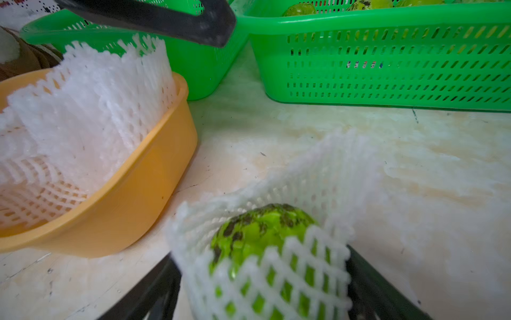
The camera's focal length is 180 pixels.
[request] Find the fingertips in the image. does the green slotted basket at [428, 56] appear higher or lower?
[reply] higher
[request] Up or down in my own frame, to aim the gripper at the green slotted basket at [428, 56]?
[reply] up
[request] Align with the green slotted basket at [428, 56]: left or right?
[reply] right
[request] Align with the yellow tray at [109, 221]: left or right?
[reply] left
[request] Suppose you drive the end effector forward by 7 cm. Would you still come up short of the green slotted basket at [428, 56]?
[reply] yes
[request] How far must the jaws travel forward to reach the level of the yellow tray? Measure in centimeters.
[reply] 1.7 cm
